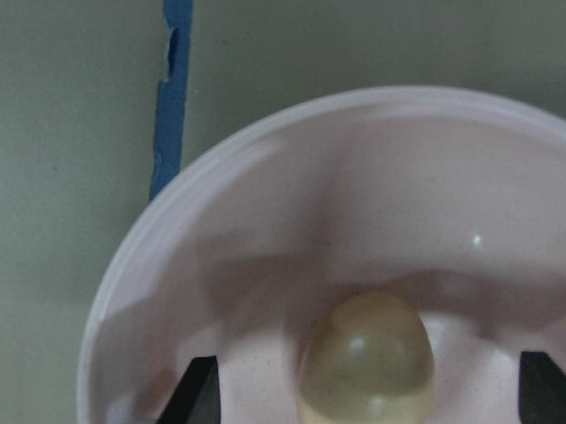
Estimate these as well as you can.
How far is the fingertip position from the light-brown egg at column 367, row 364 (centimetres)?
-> 1.5 centimetres
